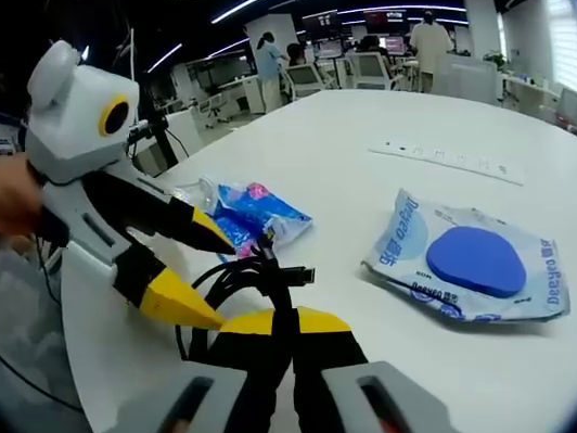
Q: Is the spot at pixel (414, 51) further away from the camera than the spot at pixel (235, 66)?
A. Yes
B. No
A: B. No
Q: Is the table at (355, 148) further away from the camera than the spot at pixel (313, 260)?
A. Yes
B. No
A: A. Yes
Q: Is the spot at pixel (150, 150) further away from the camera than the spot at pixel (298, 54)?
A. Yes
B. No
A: B. No
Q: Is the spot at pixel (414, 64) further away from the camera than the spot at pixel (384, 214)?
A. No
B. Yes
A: B. Yes
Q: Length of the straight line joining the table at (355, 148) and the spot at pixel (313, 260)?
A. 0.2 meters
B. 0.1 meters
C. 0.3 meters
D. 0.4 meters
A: C. 0.3 meters
